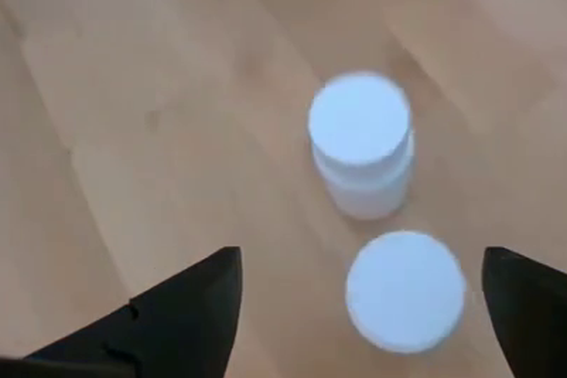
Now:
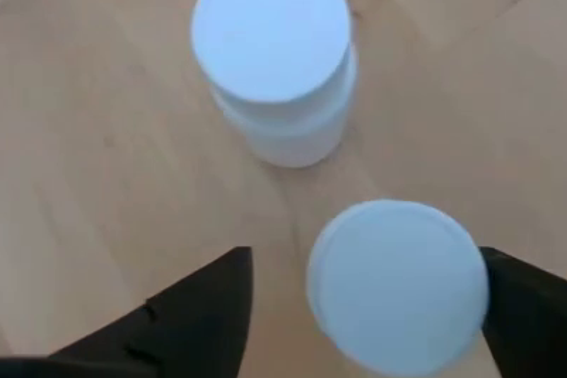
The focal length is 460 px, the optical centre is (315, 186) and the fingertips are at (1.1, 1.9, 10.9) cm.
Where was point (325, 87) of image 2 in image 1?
[393, 155]
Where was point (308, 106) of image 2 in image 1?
[381, 169]
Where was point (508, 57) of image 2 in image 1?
[537, 138]
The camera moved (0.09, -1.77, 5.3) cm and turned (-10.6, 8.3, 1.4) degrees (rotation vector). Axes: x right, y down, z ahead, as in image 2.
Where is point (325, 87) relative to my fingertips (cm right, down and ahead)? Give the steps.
Same point in image 1: (393, 155)
Lens distortion: small, but there's too little parallax to triangulate reliably
Estimated depth ≈ 10.0 cm
Right of the camera = (x - centre x) · depth / focal length = (325 - 315) · 10.0 / 460 = 0.2 cm
Down from the camera = (y - centre y) · depth / focal length = (87 - 186) · 10.0 / 460 = -2.2 cm
Offset = (right, down, depth) - fingertips = (0.2, -2.2, 10.0) - (1.1, 1.9, 10.9) = (-0.9, -4.1, -0.9) cm
Is that point where the fingertips would close? no
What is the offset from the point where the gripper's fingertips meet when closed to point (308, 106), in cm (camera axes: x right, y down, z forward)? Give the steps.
Same point in image 1: (381, 169)
Lens distortion: small
Without the rotation = (381, 169) rotated by (10.6, -8.3, -1.4) degrees = (313, 82)
Disparity in y = 82 - 106 = -24 px
Pixels from centre = 82 - 186 = -104 px
Depth = (focal length · move down - pixels from centre · move ahead) / disparity = (460 · (-1.77) - (-104) · 5.3) / (-24) = (-814.2 - (-551.2)) / (-24) = -263 / (-24) = 11.0 cm
Right of the camera = (x - centre x) · depth / focal length = (308 - 315) · 11.0 / 460 = -0.2 cm
Down from the camera = (y - centre y) · depth / focal length = (106 - 186) · 11.0 / 460 = -1.9 cm
Offset = (right, down, depth) - fingertips = (-0.2, -1.9, 11.0) - (1.1, 1.9, 10.9) = (-1.3, -3.8, 0.1) cm
Is that point where the fingertips would close? no
